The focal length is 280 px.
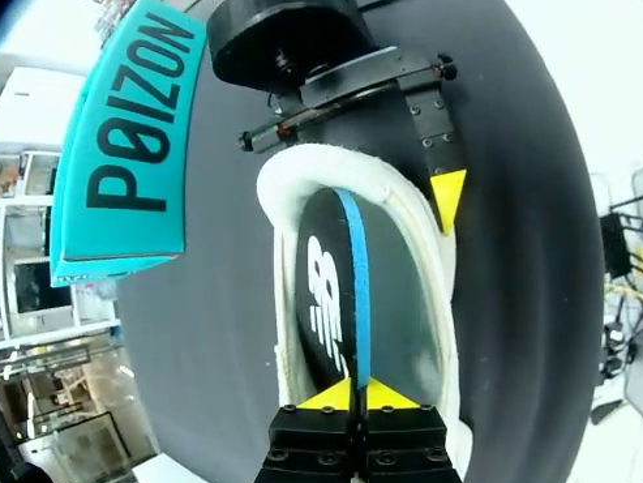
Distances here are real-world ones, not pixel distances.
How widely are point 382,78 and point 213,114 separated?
249 mm

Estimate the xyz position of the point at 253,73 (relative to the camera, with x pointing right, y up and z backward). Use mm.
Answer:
(-36, 84, -117)

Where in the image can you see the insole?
(326, 308)

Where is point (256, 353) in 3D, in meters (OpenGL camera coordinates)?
(-0.066, -0.106, -0.248)

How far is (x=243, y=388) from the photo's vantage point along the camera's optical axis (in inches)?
10.15

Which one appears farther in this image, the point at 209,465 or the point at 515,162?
the point at 209,465

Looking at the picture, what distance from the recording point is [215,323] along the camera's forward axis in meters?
0.277

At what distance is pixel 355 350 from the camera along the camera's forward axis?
0.320 ft

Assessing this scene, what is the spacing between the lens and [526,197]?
0.144 m

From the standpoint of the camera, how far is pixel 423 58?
0.381ft

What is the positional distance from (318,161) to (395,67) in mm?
75

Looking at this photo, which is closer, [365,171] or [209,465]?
[365,171]

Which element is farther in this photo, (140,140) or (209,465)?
(209,465)

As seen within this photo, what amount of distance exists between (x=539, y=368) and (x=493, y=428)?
5.9cm

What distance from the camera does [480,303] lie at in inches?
6.12

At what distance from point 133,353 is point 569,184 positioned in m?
0.659

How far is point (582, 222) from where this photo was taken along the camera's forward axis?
0.122m

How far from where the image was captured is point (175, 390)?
0.335 m
